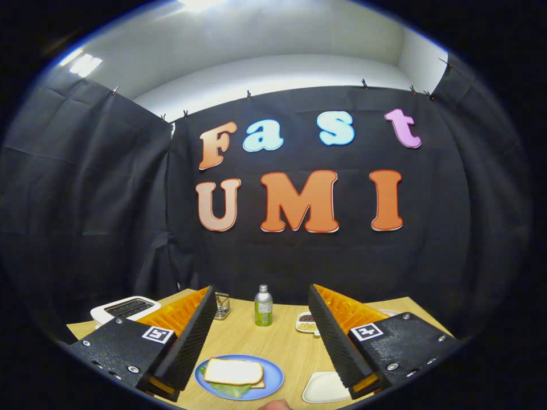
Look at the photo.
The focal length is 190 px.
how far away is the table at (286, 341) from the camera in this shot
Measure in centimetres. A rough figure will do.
44 cm.
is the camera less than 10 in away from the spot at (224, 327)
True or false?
False.
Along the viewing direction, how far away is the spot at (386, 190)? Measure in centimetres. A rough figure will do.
78 cm.
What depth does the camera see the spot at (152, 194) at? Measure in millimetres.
1108 mm.
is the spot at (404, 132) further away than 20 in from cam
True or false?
True.
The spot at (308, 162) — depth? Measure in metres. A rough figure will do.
0.91 m.
